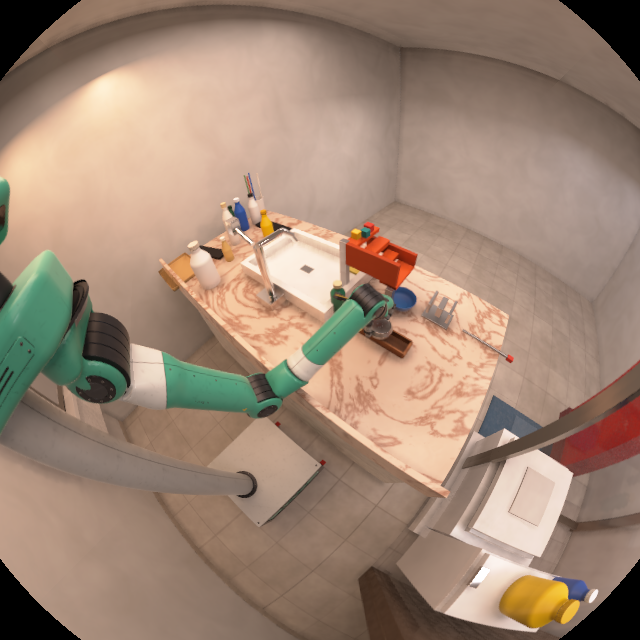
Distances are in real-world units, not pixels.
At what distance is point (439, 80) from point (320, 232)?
2.966 meters

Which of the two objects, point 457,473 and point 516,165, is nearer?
point 457,473

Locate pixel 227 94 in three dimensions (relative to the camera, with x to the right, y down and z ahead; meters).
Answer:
(-0.607, -1.481, 0.999)

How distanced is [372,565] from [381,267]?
5.433 feet

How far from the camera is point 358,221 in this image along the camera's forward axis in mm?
3046

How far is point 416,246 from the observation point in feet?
8.876

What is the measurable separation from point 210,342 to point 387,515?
1.964m

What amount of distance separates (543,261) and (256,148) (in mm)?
3808

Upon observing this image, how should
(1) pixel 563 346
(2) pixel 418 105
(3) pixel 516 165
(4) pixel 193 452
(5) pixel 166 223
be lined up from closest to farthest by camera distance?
1. (5) pixel 166 223
2. (4) pixel 193 452
3. (1) pixel 563 346
4. (3) pixel 516 165
5. (2) pixel 418 105

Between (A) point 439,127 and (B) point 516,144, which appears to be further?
(A) point 439,127

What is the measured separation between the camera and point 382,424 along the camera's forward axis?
0.669 meters

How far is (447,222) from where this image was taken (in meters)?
3.093

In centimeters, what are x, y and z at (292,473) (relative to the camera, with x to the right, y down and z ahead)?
(-14.4, 80.6, 108.2)

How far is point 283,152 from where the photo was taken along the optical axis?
1.628 meters

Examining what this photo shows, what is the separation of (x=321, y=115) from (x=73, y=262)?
2.249m

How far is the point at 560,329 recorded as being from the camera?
5.738ft

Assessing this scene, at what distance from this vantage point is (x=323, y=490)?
1243 millimetres

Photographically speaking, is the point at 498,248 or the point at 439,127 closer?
the point at 439,127

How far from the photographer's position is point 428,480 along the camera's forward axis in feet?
1.529

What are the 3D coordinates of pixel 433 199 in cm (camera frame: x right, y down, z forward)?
(173.4, -184.1, 307.7)

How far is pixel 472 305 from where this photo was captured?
928 millimetres

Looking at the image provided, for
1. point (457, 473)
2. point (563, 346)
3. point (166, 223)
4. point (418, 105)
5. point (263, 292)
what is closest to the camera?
point (263, 292)

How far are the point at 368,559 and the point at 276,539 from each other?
58.1 centimetres
